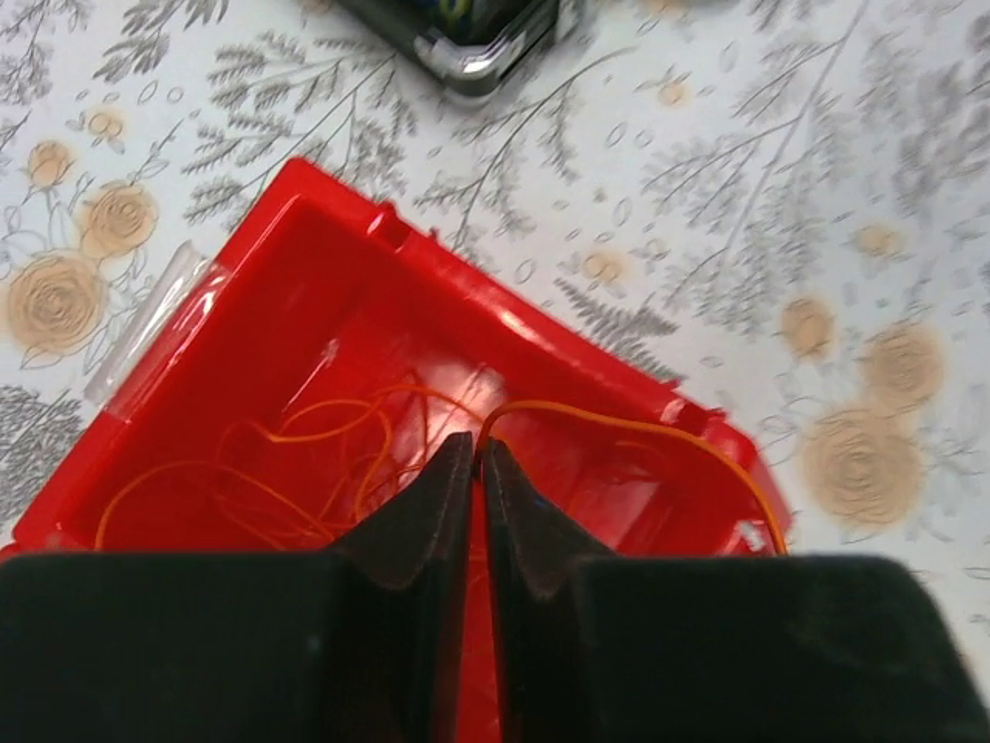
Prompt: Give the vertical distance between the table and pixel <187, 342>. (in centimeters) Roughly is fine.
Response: Its height is 8 centimeters.

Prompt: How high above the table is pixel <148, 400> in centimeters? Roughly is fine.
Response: Its height is 8 centimeters.

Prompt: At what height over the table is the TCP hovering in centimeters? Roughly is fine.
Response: The tips are 8 centimeters up.

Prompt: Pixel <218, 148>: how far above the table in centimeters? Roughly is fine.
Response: It's 0 centimeters up.

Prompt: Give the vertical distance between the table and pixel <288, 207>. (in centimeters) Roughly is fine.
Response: Its height is 8 centimeters.

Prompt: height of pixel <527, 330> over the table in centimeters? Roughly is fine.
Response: It's 8 centimeters up.

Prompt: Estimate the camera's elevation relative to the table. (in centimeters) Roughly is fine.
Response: It's 23 centimeters up.

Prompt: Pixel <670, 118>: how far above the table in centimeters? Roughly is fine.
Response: Its height is 0 centimeters.

